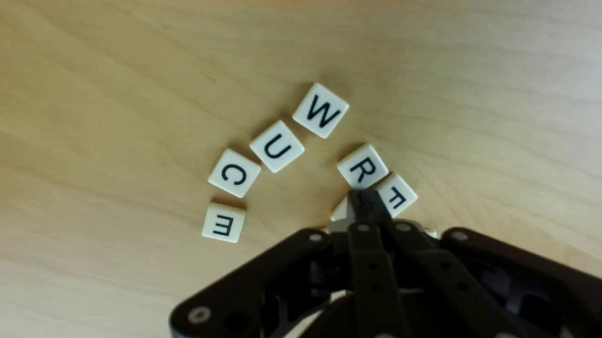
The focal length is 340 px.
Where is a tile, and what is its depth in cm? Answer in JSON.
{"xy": [322, 108], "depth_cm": 15.0}
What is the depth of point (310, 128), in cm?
15.3
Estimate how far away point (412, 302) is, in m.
0.092
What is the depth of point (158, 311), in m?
0.193
